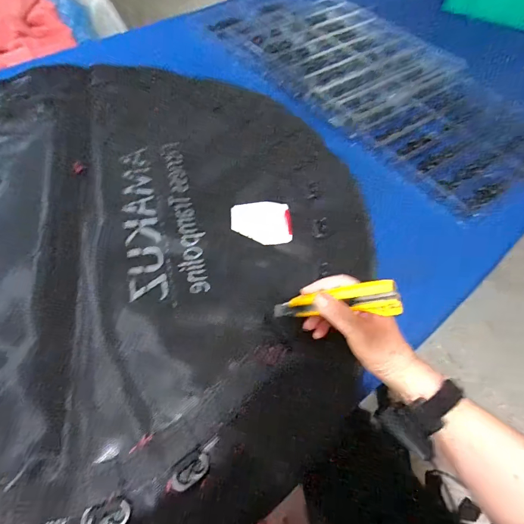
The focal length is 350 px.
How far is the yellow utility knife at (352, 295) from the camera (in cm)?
41.7
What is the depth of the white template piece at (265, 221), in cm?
55.4
